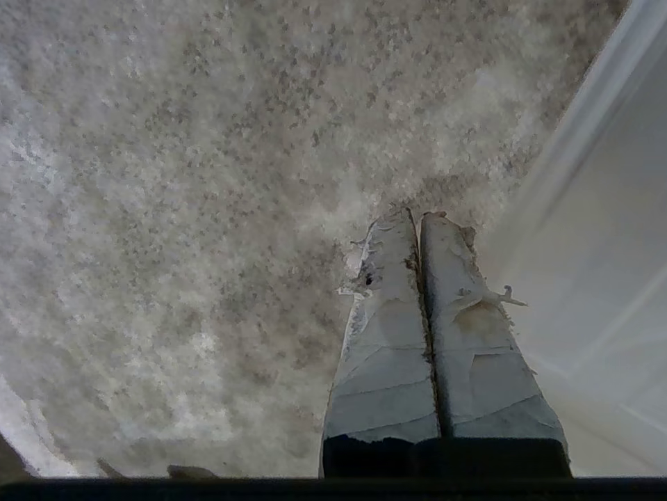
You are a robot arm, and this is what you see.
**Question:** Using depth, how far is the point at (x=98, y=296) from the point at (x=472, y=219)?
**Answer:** 0.329 meters.

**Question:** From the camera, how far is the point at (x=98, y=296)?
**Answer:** 0.401 meters.

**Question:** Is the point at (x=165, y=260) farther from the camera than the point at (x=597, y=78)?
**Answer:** Yes.

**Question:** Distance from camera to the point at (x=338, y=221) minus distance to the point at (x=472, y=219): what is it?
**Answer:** 0.036 meters.

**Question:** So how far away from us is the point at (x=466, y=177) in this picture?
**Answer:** 0.209 meters.

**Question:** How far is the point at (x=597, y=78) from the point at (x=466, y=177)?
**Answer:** 0.067 meters.

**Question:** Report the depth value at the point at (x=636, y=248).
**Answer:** 0.191 meters.

